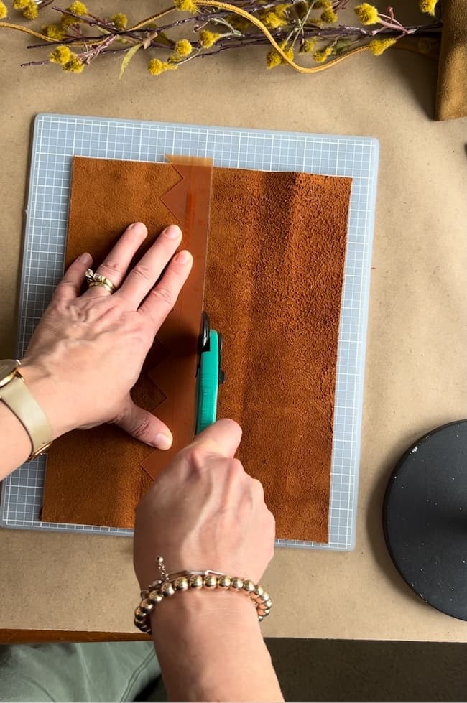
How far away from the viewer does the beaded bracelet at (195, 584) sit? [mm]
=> Roughly 525 millimeters.
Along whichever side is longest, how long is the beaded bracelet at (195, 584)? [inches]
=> Roughly 2.6 inches.
